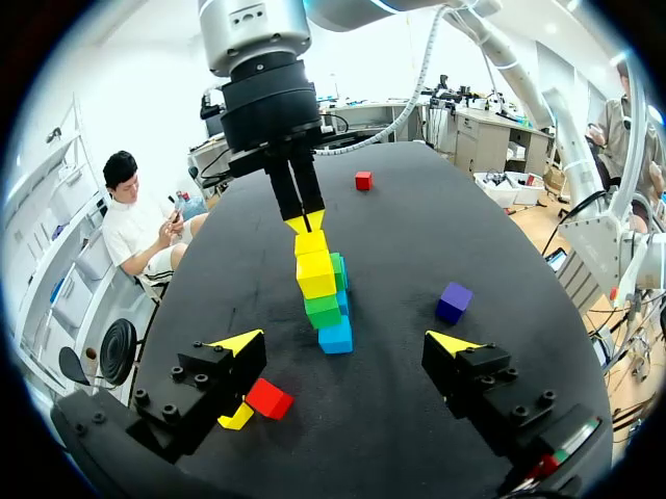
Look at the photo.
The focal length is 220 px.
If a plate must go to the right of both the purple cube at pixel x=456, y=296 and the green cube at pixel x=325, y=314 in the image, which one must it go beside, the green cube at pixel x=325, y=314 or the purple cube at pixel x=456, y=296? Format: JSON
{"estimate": "the purple cube"}
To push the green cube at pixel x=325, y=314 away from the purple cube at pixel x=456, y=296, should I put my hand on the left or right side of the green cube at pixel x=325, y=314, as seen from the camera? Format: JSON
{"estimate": "right"}
